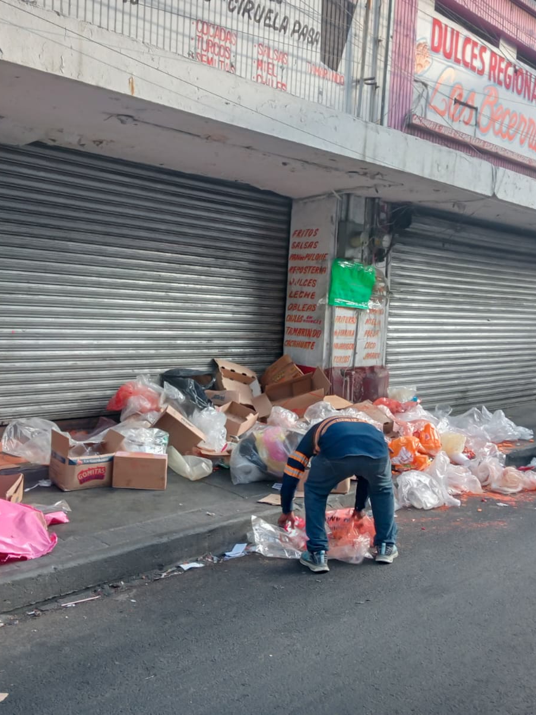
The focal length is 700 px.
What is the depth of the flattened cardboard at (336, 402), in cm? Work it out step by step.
Edges: (324, 396), (348, 407)
Physical span ≈ 30.3 cm
Apparent span = √((348 − 324)² + (407 − 396)²) = 26 px
Depth = focal length × physical span ÷ apparent span = 700 × 30.3 ÷ 26 = 815.8 cm
